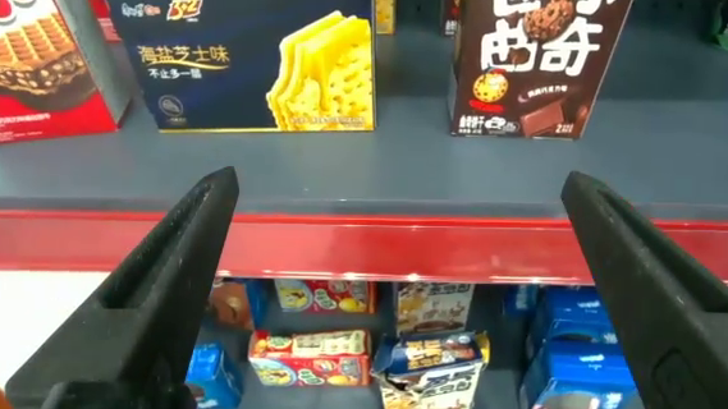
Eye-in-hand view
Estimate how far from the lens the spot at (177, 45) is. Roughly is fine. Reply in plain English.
Somewhere near 10 in.
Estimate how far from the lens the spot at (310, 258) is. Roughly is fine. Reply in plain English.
Somewhere near 10 in.
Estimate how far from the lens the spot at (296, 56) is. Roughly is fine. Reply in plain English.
Somewhere near 11 in.
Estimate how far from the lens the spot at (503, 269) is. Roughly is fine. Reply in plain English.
Somewhere near 10 in.
